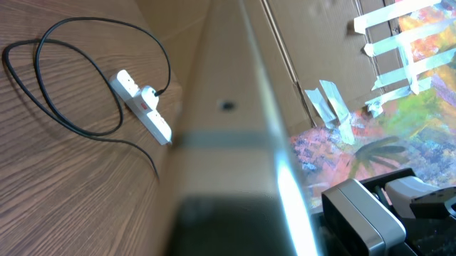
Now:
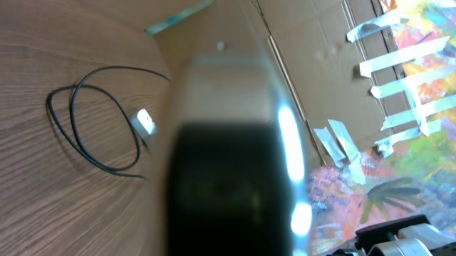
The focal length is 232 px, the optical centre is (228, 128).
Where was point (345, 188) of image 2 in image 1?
[334, 148]
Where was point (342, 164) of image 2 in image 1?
[332, 125]
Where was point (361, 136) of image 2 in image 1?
[352, 97]
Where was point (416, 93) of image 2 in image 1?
[409, 50]
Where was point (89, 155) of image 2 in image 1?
[63, 118]
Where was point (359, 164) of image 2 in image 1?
[349, 125]
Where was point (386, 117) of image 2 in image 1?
[378, 76]
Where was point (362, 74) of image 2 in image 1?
[356, 30]
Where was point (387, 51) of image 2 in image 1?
[384, 4]
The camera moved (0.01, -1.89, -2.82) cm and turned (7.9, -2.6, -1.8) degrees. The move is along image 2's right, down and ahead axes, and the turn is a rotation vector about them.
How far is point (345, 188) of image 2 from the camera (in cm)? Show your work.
In image 1: (334, 148)
Lens distortion: small
With the camera's turn undone = (334, 148) rotated by (-7.9, 2.6, 1.8) degrees = (348, 185)
Parallax in x = 348 - 345 = 3 px, too small to triangulate
Estimated depth ≈ 106.2 cm
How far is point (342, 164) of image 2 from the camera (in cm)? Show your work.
In image 1: (332, 125)
Lens distortion: small
With the camera's turn undone = (332, 125) rotated by (-7.9, 2.6, 1.8) degrees = (345, 161)
Parallax in x = 345 - 342 = 3 px, too small to triangulate
Estimated depth ≈ 103.8 cm
